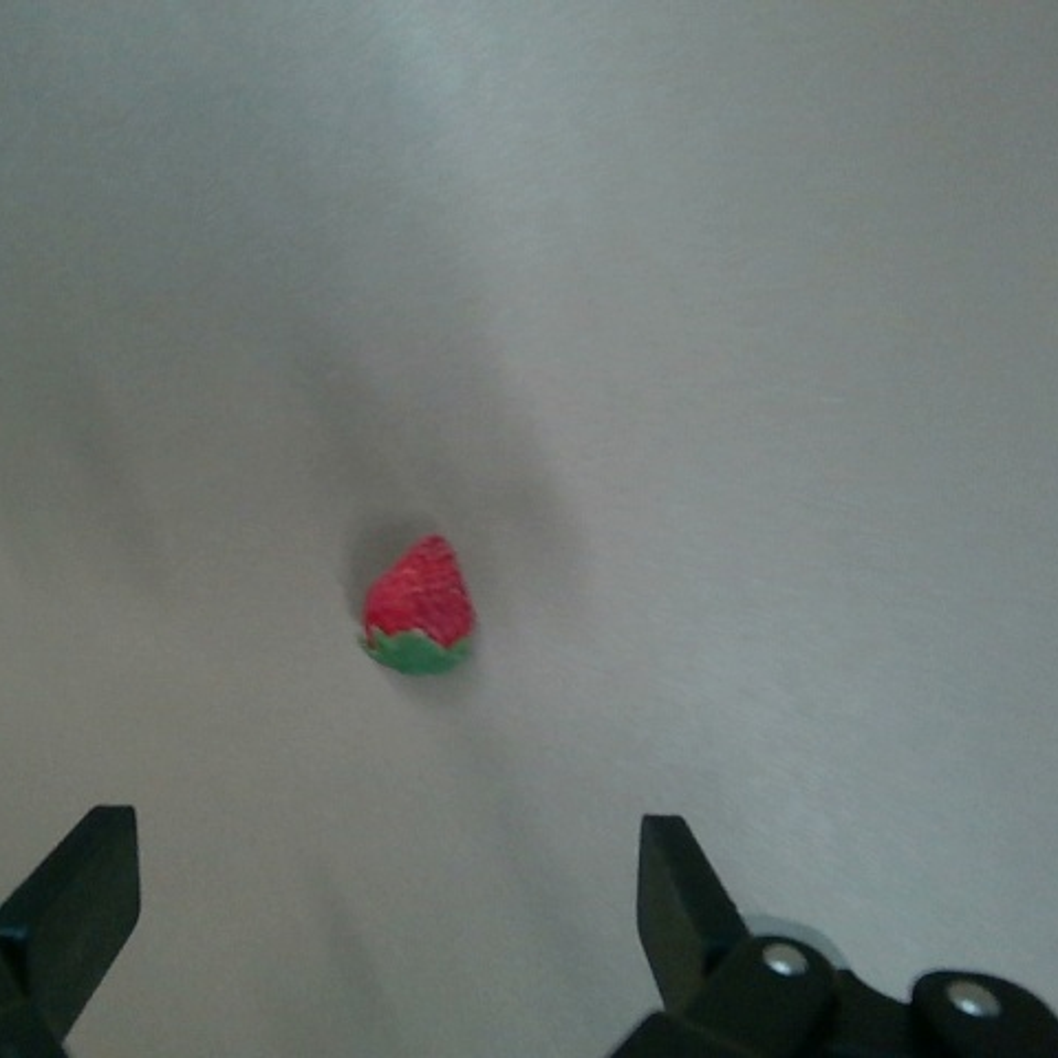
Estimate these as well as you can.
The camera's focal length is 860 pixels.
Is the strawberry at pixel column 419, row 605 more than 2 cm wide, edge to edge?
yes

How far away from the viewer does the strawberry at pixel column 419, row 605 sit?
220 mm

